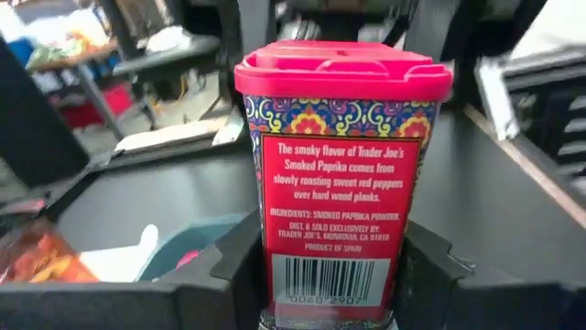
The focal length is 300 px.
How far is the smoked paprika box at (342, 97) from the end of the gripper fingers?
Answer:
approximately 6.0 centimetres
